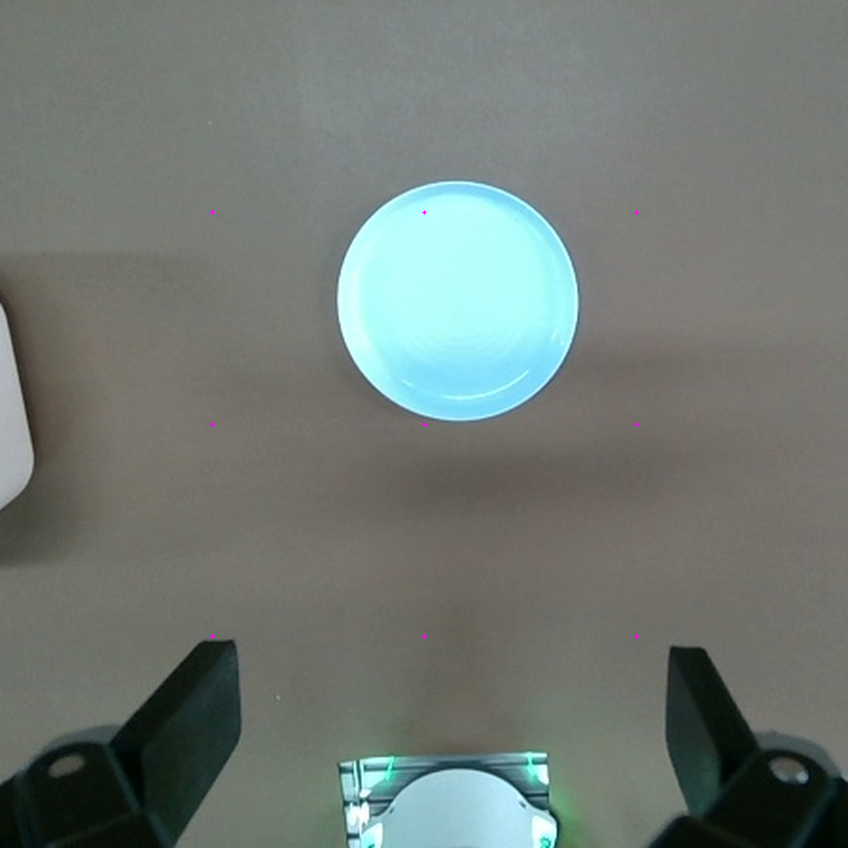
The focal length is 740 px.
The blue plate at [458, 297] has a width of 7.3 inches.
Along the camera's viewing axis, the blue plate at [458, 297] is 22.7 inches out.
